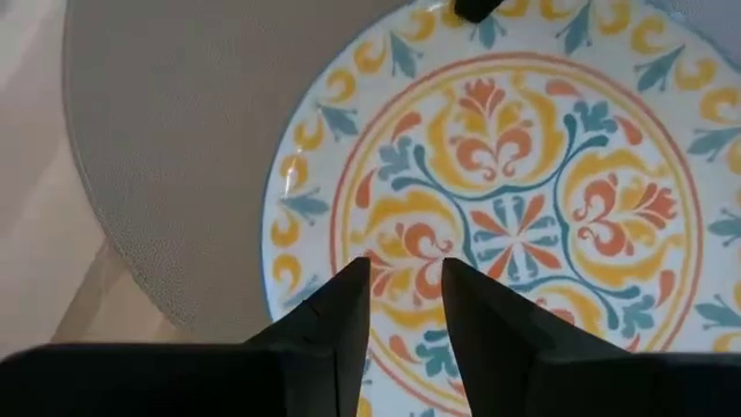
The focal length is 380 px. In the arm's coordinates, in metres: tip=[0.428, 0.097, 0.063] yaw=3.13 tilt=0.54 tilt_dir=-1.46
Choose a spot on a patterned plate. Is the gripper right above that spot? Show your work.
Patterned plate: pixel (515, 144)
Where the gripper would land: (407, 279)
Gap right in the image: about 0.046 m
Gap up in the image: about 0.056 m
Image right, in the arm's axes = (cos(yaw), sin(yaw)) = (cos(3.13), sin(3.13)) = (-1.000, 0.012)
Image up, in the arm's axes = (-sin(yaw), cos(yaw)) = (-0.012, -1.000)
Move = gap right * image right + gap up * image up = 0.046 * (-1.000, 0.012) + 0.056 * (-0.012, -1.000) = (-0.047, -0.055) m
Goal = tip + move = (0.428, 0.097) + (-0.047, -0.055) = (0.381, 0.042) m
Distance to move = sqrt((-0.047)^2 + (-0.055)^2) = 0.072 m
Lined up (within 0.02 m)? 0.072 >= 0.02, so no
